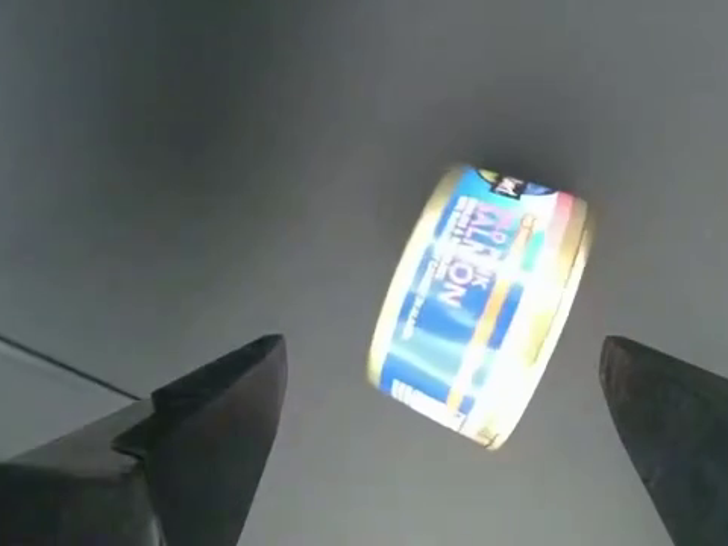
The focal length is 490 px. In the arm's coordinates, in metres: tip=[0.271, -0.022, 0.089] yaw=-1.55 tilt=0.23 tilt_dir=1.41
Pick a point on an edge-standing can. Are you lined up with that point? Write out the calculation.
Edge-standing can: pixel (492, 264)
Spot straight below the gripper: (457, 332)
Error right in the image ~ 0.007 m
Error up in the image ~ 0.017 m
Image right, in the arm's axes = (cos(yaw), sin(yaw)) = (cos(-1.55), sin(-1.55)) = (0.021, -1.000)
Image up, in the arm's axes = (-sin(yaw), cos(yaw)) = (1.000, 0.021)
Move = error right * image right + error up * image up = 0.007 * (0.021, -1.000) + 0.017 * (1.000, 0.021) = (0.017, -0.007) m
Goal = tip + move = (0.271, -0.022) + (0.017, -0.007) = (0.288, -0.029) m
Length of the move = sqrt(0.017**2 + (-0.007)**2) = 0.018 m
Lined up (within 0.02 m)? 0.018 < 0.02, so yes
